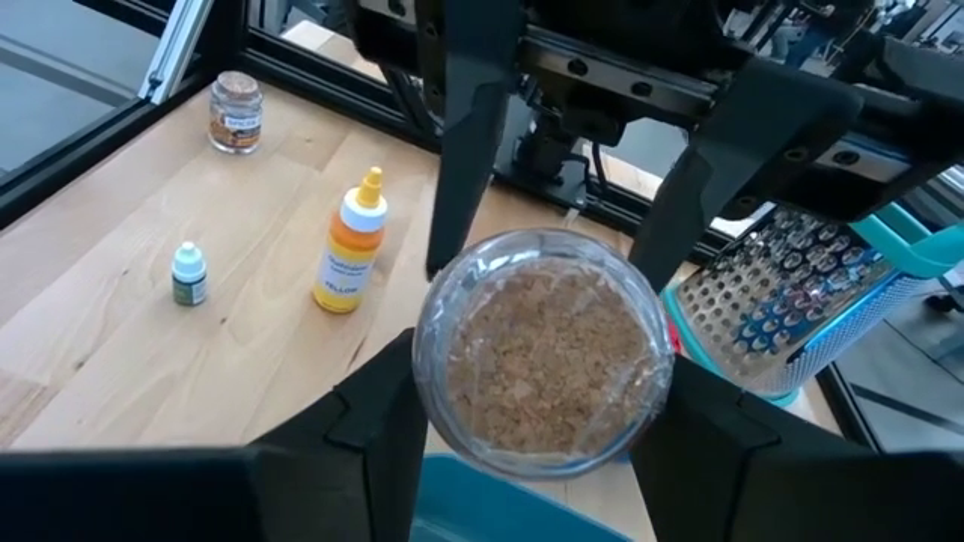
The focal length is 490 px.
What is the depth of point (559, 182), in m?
0.565
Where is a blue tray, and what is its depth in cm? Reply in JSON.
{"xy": [473, 509], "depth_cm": 27.1}
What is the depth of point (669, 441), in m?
0.078
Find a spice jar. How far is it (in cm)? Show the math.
Position in the image: (232, 133)
Edge pixels: (233, 153), (238, 73)
Span in pixels = sqrt((238 - 233)**2 + (153 - 73)**2) = 80 px
Physical span ~ 6.6 cm
Depth = focal length * physical span / span in pixels = 490 * 6.6 / 80 = 40.4 cm
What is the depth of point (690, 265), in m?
0.602
